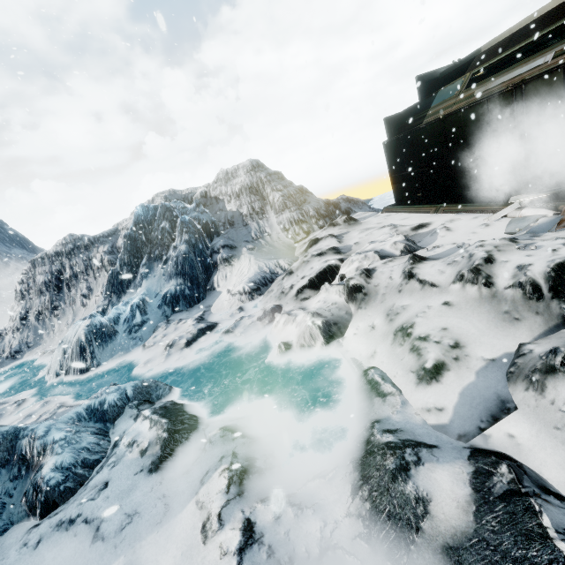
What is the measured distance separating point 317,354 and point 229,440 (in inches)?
97.8

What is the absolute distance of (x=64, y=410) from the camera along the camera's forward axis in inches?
289

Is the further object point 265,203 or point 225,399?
point 265,203

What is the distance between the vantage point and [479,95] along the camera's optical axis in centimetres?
794

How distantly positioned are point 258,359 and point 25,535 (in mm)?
4652

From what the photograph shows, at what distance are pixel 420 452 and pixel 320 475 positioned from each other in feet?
4.27

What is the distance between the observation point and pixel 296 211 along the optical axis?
48.9 ft

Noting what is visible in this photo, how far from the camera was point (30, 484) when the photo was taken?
4668 mm

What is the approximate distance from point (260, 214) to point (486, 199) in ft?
33.3

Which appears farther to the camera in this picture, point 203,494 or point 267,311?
point 267,311

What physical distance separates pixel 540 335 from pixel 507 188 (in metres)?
5.91

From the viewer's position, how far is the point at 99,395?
238 inches

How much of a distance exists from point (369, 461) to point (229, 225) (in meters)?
13.8

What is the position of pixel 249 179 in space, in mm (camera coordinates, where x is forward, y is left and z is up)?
(16219, 1901, 5905)

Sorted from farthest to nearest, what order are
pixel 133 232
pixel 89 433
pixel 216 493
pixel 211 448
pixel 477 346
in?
pixel 133 232
pixel 89 433
pixel 211 448
pixel 477 346
pixel 216 493

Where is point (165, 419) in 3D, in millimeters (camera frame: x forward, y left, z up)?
(5027, 2082, -2443)

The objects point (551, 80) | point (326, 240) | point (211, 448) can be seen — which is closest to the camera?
point (211, 448)

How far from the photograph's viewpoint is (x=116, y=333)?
10.6 metres

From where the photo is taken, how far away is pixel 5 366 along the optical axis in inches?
546

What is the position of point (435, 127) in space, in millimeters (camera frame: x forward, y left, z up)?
(9352, -5070, 5129)

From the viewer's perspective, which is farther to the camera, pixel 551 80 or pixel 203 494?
pixel 551 80

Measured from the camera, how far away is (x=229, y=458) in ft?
13.6

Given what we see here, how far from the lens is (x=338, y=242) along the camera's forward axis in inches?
416
